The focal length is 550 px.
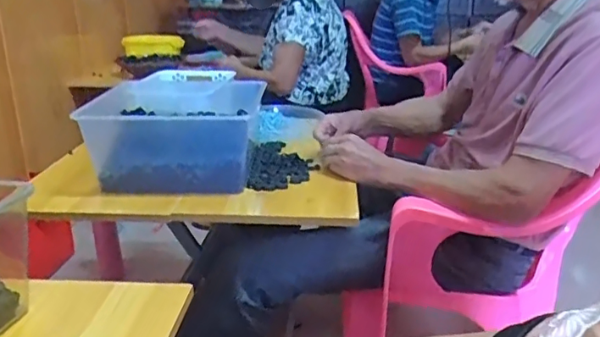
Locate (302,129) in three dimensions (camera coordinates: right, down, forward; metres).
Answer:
(0.007, -0.086, 1.239)

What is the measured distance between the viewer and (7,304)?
620 mm

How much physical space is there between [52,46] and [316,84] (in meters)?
0.862

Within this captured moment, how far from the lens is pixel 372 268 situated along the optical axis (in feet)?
3.190

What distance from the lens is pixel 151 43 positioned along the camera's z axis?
218.2cm

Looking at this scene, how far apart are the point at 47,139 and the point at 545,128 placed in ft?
4.807

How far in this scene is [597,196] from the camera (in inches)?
34.01

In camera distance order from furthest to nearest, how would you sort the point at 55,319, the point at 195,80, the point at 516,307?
the point at 195,80 > the point at 516,307 > the point at 55,319

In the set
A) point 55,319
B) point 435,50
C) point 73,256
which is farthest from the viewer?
point 435,50

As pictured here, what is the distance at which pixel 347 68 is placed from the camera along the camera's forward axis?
6.043ft

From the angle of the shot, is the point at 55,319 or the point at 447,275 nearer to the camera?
the point at 55,319

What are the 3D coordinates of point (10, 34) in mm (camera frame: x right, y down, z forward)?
(-814, -378, 1553)

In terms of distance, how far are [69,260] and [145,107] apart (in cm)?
92.8

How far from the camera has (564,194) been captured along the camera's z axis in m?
0.843

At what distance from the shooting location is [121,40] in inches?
86.66

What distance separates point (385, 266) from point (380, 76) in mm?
1255

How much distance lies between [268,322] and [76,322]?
0.432 meters

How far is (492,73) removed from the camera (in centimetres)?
101.7

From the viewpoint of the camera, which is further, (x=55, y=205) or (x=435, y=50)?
(x=435, y=50)

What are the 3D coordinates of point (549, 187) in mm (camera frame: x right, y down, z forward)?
(378, 29, 836)

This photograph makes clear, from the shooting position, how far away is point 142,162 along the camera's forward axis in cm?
92.5

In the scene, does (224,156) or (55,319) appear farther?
(224,156)
